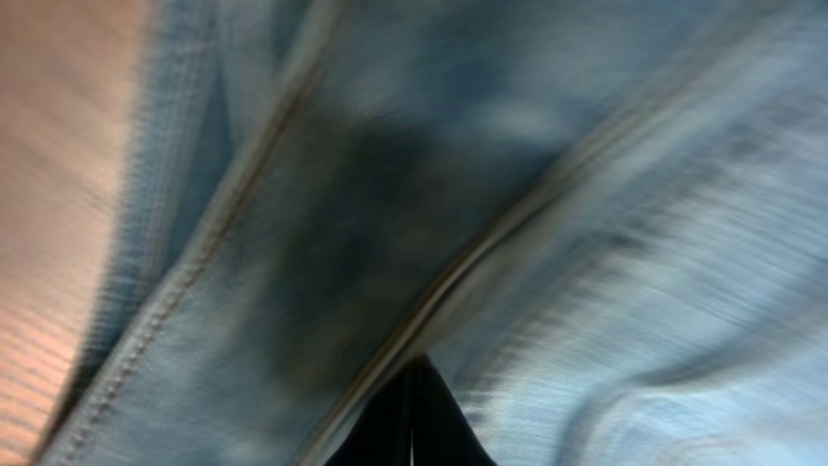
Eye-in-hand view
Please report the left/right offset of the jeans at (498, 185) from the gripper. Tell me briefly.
Best guess: 20 mm right.
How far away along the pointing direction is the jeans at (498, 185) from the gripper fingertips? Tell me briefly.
Close to 20 mm.
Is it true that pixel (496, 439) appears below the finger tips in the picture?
Yes.
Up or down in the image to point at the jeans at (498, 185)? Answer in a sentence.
Move the hand up.
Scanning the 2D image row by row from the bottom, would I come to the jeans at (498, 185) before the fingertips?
No.
